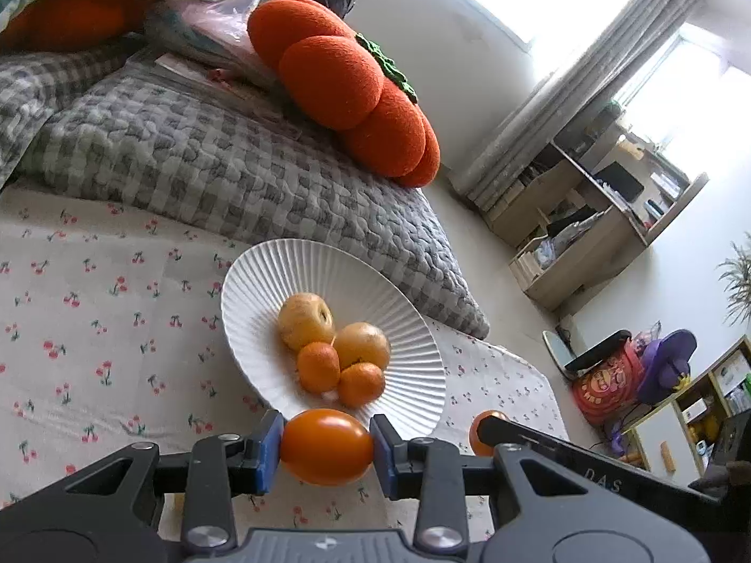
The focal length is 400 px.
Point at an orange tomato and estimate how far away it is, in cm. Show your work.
Pixel: (326, 447)
Edge pixels: (324, 485), (328, 409)
Size in pixels = √((328 - 324)² + (485 - 409)²) = 76 px
Physical size ≈ 2.7 cm
Distance from the camera = focal length × physical size / size in pixels = 400 × 2.7 / 76 = 14.2 cm
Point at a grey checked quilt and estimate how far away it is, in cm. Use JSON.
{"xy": [140, 142], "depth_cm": 30.9}
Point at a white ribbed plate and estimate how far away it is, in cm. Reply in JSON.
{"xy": [276, 270], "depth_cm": 34.7}
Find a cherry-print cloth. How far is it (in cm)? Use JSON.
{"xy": [66, 329], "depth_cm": 24.0}
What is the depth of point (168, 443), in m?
0.238
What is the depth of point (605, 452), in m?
1.308
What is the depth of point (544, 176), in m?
2.015
